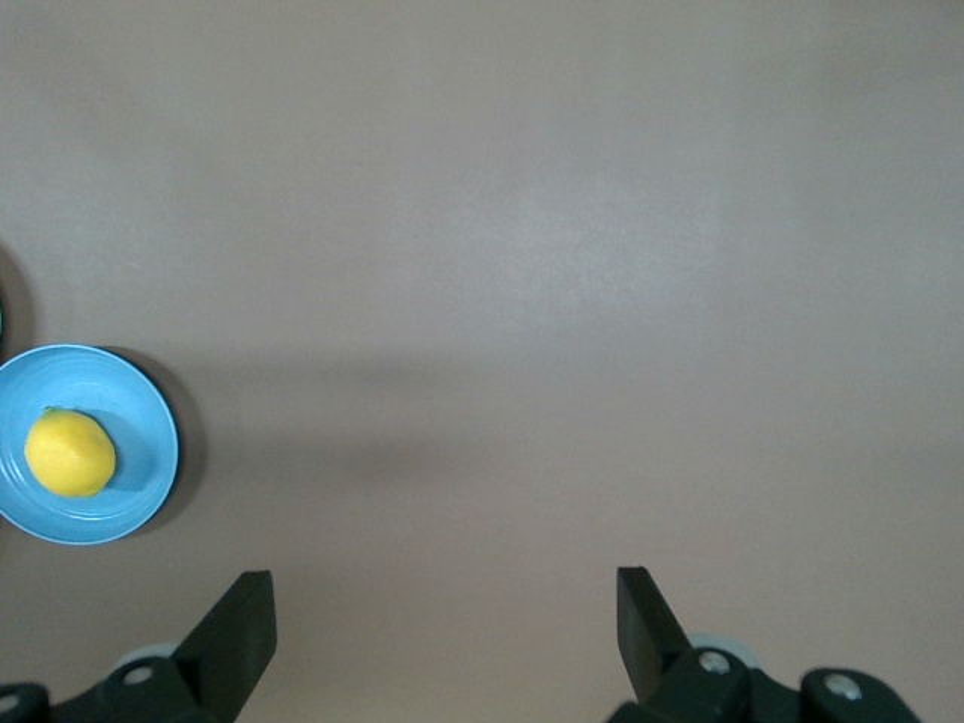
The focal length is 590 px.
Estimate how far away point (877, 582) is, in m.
0.61
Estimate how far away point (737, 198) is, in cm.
56.5
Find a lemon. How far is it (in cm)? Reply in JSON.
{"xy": [70, 452], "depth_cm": 53.2}
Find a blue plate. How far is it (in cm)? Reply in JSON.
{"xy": [136, 497], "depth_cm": 58.1}
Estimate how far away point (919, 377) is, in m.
0.59
